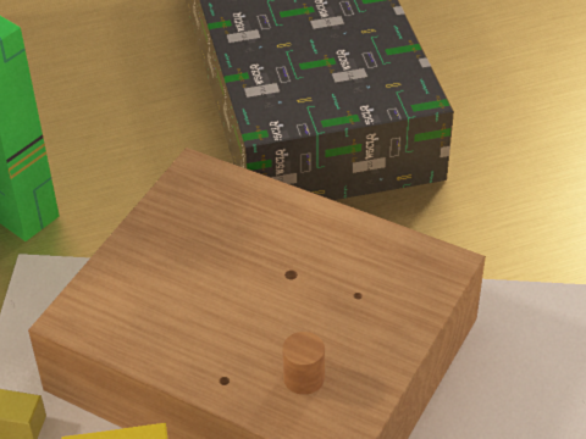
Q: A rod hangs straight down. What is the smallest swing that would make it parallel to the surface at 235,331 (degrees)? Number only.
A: 90
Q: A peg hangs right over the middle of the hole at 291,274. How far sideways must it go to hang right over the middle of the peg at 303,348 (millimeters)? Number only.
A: 65
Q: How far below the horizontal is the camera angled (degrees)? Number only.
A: 46
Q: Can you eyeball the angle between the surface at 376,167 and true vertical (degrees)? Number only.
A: 0
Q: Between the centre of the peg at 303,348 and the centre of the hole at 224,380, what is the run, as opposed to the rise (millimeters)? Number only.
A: 37
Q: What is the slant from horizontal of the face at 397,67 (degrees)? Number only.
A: 0
